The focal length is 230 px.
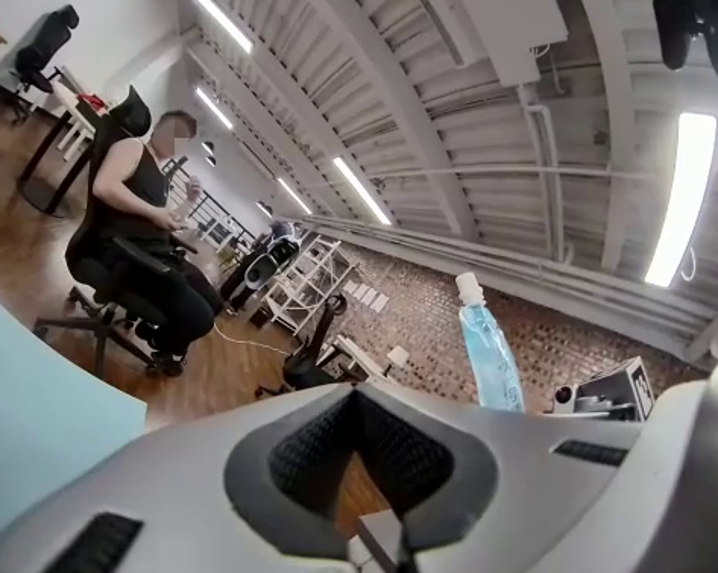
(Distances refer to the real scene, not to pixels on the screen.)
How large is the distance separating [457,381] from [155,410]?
241.5 centimetres

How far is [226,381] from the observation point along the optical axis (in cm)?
149.2

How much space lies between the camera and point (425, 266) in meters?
3.314

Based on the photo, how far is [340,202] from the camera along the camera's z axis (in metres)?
4.917

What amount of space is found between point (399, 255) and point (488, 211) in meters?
1.637

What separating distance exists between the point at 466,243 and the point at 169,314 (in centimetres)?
273.5

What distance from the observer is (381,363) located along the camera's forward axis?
2.804 meters

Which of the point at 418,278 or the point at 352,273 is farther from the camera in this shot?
the point at 352,273

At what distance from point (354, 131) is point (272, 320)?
10.540 feet

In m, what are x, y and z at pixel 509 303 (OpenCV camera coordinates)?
(1.657, 0.215, 2.292)

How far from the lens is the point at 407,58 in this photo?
136.7 centimetres

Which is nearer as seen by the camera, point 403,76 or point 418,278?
point 403,76

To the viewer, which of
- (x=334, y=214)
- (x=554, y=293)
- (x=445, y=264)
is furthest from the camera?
(x=334, y=214)

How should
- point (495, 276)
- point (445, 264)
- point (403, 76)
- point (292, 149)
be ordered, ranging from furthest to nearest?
point (292, 149) → point (445, 264) → point (495, 276) → point (403, 76)

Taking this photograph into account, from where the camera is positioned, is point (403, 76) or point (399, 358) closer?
point (403, 76)

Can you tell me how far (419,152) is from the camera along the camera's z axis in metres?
1.909

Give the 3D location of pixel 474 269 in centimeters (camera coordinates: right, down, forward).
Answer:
(148.1, -20.8, 276.8)

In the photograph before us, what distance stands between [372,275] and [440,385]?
2.163 meters

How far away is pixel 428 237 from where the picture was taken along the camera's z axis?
294.0 cm

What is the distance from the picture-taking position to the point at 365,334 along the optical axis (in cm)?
322.5

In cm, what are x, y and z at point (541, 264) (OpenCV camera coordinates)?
(170.3, -17.6, 182.1)

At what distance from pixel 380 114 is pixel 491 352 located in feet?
9.151

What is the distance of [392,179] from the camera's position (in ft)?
10.063
